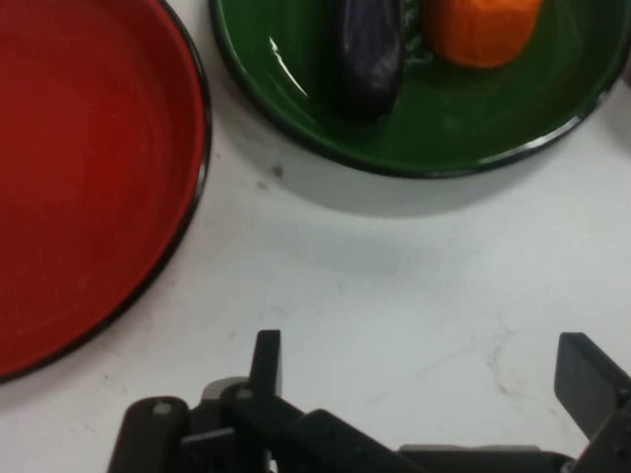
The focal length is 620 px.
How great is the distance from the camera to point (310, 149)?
0.990 ft

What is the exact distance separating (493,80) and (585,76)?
45mm

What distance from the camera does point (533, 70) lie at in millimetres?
333

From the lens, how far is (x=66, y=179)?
0.324 metres

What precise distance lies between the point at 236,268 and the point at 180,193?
0.048m

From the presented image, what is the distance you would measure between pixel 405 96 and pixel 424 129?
2.2 centimetres

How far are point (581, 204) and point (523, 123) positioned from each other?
50 mm

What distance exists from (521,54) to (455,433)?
0.657 feet

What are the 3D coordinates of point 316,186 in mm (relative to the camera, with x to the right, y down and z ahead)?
(1, -27, 326)

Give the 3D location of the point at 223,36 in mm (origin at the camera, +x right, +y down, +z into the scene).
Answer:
(-47, -101, 314)

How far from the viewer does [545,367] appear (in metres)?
0.295

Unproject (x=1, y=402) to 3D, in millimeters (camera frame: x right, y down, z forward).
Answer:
(-151, 80, 300)

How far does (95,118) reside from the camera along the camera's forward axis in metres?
0.333

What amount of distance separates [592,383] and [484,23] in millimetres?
211

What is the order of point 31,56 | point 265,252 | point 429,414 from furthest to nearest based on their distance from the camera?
1. point 31,56
2. point 265,252
3. point 429,414

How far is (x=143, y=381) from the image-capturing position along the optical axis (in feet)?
0.985

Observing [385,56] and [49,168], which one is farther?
[49,168]

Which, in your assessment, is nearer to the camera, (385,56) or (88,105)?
(385,56)

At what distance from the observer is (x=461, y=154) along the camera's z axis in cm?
31.2

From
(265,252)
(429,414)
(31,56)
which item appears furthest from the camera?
(31,56)

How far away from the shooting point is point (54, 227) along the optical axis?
0.316m

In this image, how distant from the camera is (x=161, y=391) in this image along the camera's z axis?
29.7 centimetres
